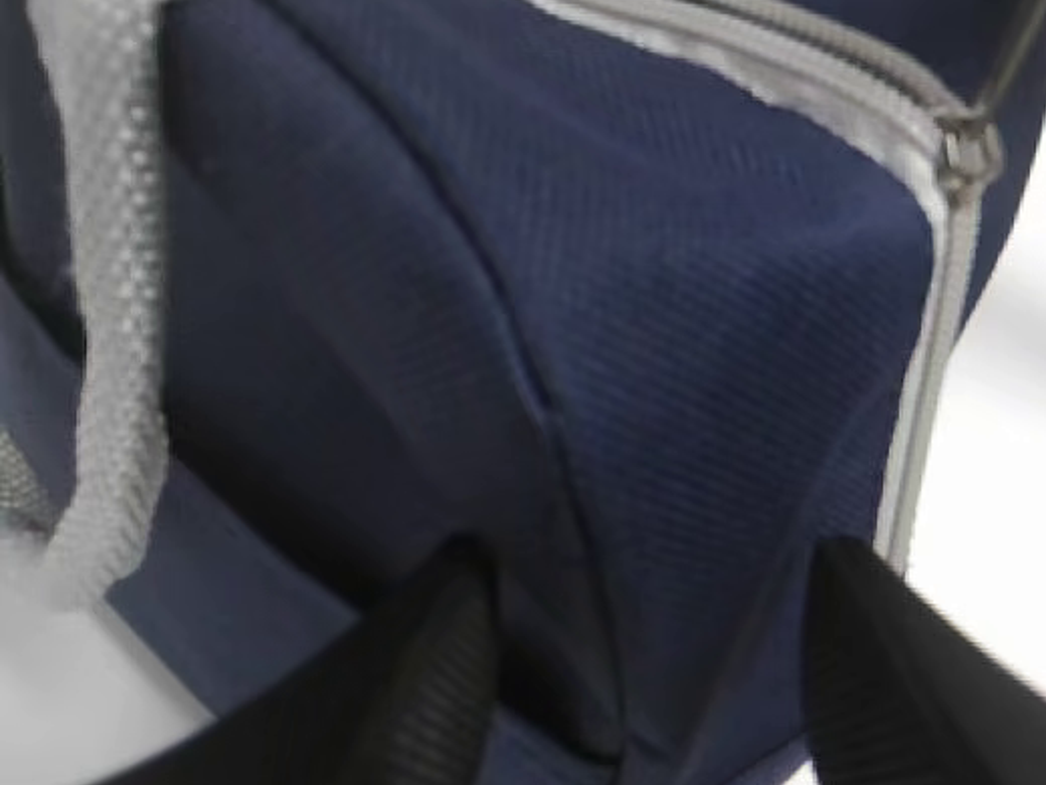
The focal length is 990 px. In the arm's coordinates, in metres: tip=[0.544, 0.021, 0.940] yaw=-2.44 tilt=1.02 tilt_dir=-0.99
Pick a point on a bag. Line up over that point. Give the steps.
Bag: pixel (606, 331)
Where the gripper would land: (666, 670)
Gap right in the image ≈ -0.015 m
Gap up in the image ≈ 0.014 m
Image right, in the arm's axes = (cos(yaw), sin(yaw)) = (cos(-2.44), sin(-2.44)) = (-0.764, -0.645)
Image up, in the arm's axes = (-sin(yaw), cos(yaw)) = (0.645, -0.764)
Move = gap right · image right + gap up · image up = -0.015 · (-0.764, -0.645) + 0.014 · (0.645, -0.764) = (0.020, -0.001) m
Goal = tip + move = (0.544, 0.021) + (0.020, -0.001) = (0.564, 0.020) m
Length of the move = √(0.020² + (-0.001)²) = 0.02002 m
Lined up already (within 0.02 m)? 0.02002 ≥ 0.02, so no
